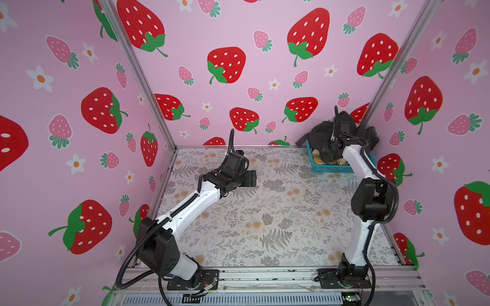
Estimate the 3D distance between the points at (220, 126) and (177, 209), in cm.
76.9
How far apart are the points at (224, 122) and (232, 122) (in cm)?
5.3
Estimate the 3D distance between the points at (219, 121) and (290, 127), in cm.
44.0
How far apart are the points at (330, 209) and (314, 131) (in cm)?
47.3
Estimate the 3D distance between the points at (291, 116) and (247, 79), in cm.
33.3
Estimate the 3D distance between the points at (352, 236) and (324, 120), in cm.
71.3
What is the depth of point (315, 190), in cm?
102.5
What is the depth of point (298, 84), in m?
0.955
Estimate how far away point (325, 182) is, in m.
1.063
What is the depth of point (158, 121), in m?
1.068
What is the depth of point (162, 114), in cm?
107.1
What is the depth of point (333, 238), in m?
0.861
